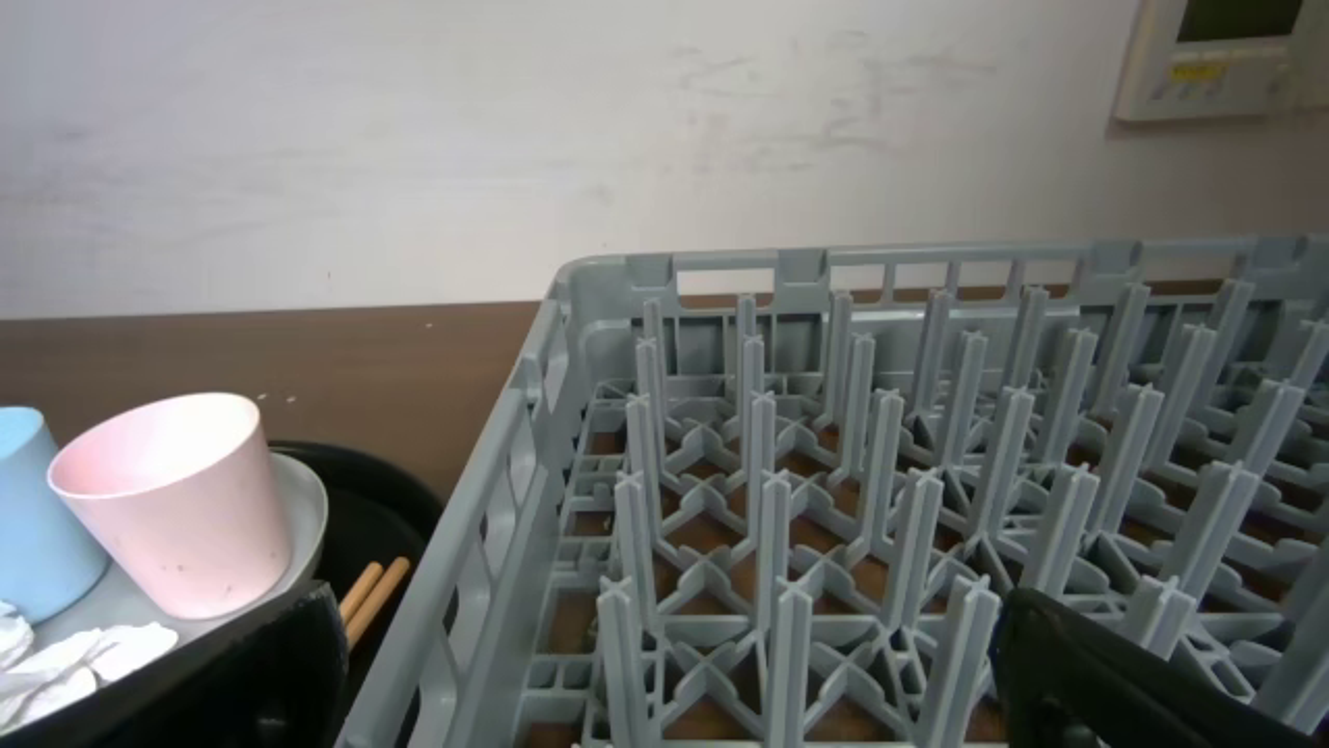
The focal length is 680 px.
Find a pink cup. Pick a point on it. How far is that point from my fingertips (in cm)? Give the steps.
Where the fingertips would meet: at (657, 619), depth ≈ 9.5 cm
Pink cup: at (219, 526), depth ≈ 28.4 cm
Forward = object depth - fingertip depth = 28.4 - 9.5 = 18.9 cm
Right of the fingertips ≈ -18.6 cm
Down from the fingertips ≈ 3.1 cm
Distance = √(forward² + right² + down²) = √(18.9² + (-18.6)² + 3.1²) = 26.7 cm
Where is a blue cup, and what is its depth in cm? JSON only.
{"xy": [52, 557], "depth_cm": 31.2}
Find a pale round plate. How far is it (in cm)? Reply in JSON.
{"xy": [113, 605], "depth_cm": 32.5}
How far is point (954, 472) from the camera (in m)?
0.36
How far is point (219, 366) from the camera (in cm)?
55.6
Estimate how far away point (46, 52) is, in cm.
54.9
